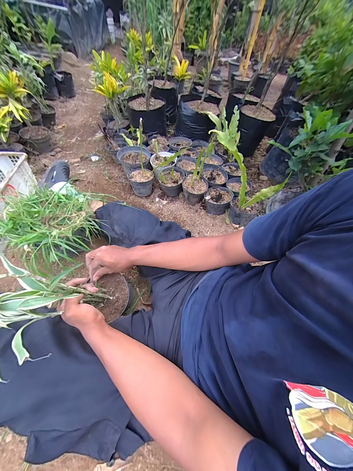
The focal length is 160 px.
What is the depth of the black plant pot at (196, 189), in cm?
78.2
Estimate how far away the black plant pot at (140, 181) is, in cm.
82.1
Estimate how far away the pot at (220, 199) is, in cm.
76.5
